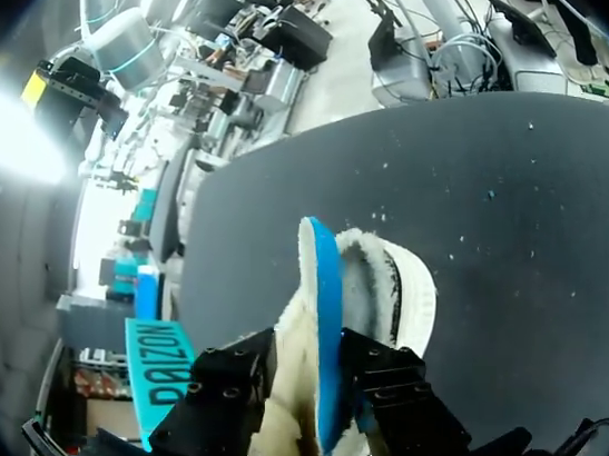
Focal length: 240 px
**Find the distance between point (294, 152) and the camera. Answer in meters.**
0.285 meters

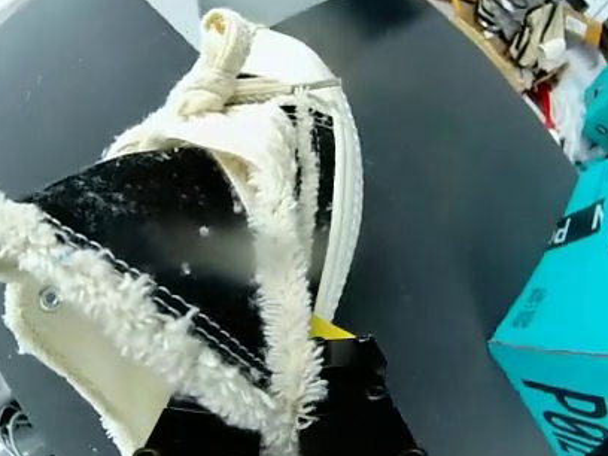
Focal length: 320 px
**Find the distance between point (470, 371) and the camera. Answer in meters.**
0.241 meters

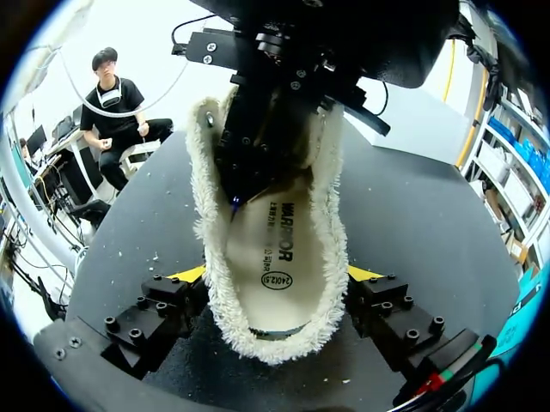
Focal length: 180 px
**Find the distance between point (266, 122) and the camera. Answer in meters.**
0.094 meters

